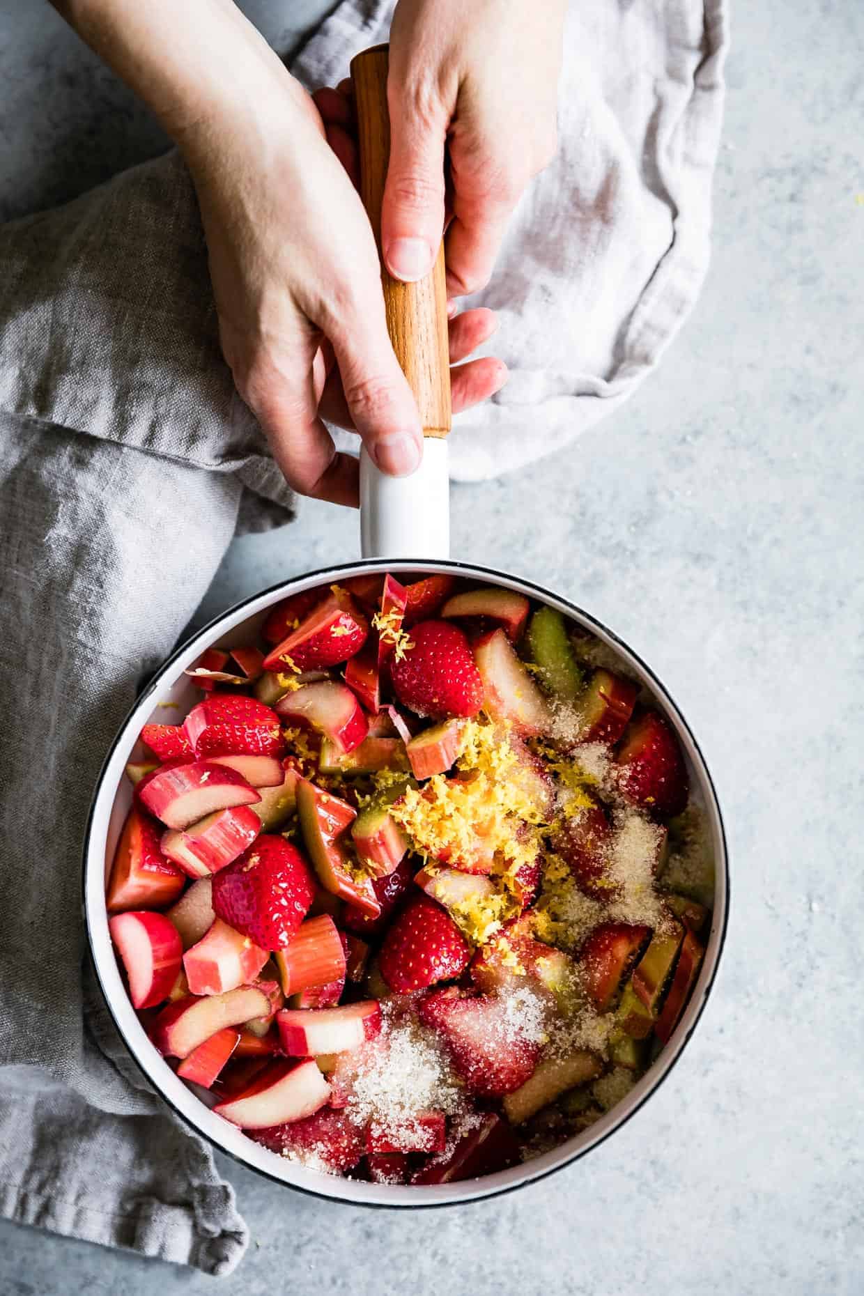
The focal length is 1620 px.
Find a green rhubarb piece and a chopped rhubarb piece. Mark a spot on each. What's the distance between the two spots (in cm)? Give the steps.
Green rhubarb piece: at (554, 655), depth ≈ 50.1 cm
Chopped rhubarb piece: at (329, 845), depth ≈ 49.3 cm
Difference across the image ≈ 9.0 cm
Depth difference = 50.1 - 49.3 = 0.8 cm
Straight-line distance = √(difference across the image² + depth difference²) = √(9.0² + 0.8²) = 9.0 cm
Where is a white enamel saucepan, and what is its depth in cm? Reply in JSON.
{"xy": [395, 552], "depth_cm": 46.4}
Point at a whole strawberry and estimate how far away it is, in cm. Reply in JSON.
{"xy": [265, 892], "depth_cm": 48.3}
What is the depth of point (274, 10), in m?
0.547
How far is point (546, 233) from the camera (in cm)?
56.2
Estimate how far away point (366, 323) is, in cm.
45.3
